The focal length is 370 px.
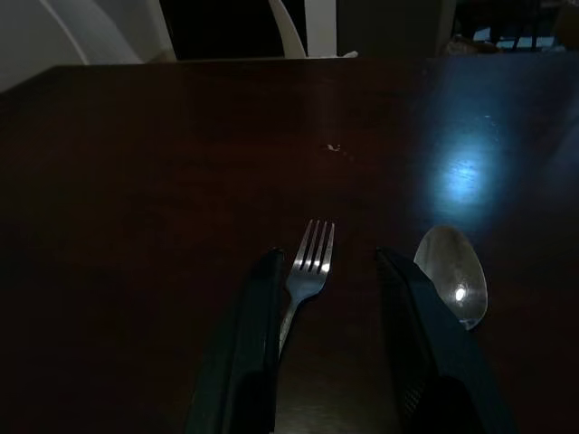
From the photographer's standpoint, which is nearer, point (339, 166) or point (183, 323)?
point (183, 323)

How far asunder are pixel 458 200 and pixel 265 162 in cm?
18.0

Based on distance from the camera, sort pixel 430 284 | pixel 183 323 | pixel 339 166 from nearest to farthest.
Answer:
pixel 430 284 → pixel 183 323 → pixel 339 166

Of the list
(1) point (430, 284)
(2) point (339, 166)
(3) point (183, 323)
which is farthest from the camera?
(2) point (339, 166)

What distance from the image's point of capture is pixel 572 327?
20.0 centimetres

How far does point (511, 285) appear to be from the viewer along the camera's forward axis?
222mm

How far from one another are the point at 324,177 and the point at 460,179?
116mm

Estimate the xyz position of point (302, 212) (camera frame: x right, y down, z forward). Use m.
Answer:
(0.011, 0.001, 0.299)

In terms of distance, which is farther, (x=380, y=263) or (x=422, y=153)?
(x=422, y=153)

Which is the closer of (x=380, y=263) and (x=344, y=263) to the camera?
(x=380, y=263)

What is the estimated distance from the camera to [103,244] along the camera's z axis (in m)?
0.293

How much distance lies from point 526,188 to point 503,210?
0.126ft

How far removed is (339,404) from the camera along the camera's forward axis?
0.593 feet

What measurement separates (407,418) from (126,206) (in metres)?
0.311

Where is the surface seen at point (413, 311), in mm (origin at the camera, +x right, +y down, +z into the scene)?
(27, 22, 78)

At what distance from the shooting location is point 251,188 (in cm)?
33.4

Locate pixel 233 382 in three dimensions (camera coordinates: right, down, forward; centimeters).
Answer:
(-1.0, 3.1, 6.5)

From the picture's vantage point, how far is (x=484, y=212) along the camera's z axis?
27.6 centimetres

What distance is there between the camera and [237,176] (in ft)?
1.150

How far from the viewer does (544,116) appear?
37.6 centimetres

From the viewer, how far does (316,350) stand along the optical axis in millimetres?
204

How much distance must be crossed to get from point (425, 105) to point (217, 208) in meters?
0.274

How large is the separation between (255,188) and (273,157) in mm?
52
